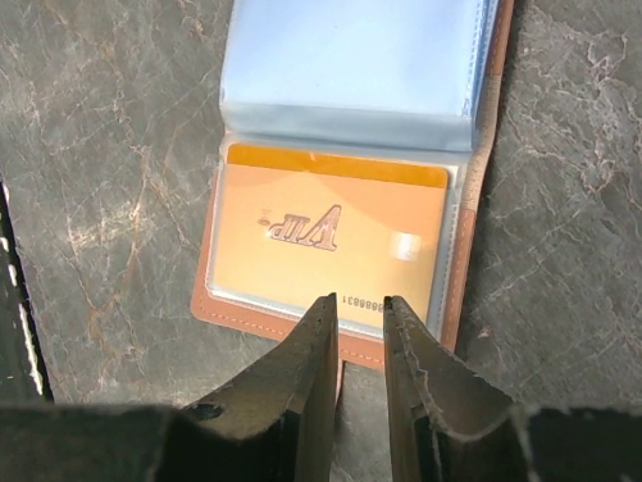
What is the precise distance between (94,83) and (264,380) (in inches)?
8.38

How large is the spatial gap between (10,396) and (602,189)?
0.297 m

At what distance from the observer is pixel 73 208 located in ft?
0.878

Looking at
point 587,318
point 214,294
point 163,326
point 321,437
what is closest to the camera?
point 321,437

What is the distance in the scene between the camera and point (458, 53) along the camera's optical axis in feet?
0.527

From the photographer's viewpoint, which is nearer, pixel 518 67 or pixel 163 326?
pixel 518 67

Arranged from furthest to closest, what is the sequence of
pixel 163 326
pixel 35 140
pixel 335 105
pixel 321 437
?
pixel 35 140, pixel 163 326, pixel 335 105, pixel 321 437

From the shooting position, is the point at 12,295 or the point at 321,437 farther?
the point at 12,295

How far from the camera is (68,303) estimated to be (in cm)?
27.2

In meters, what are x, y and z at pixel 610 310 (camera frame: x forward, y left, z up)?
(0.157, -0.086, -0.021)

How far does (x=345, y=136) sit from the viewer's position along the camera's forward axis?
0.184m

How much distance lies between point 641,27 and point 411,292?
102 mm

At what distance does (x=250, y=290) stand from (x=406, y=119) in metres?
0.084

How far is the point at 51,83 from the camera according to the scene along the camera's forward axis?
0.271 meters

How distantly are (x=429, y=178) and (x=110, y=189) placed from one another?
15.3 cm

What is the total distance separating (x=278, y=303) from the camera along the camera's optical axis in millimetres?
199

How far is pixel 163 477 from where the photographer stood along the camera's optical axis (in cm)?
3.5

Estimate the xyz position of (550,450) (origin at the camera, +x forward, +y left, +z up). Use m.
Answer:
(0.031, -0.013, -0.012)

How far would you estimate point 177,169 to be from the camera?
23.5 cm

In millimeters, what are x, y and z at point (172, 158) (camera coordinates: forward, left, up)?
(237, 61, 34)

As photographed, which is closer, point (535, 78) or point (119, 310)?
point (535, 78)

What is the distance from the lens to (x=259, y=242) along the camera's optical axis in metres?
0.202

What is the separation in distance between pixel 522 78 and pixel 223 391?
13.3 cm
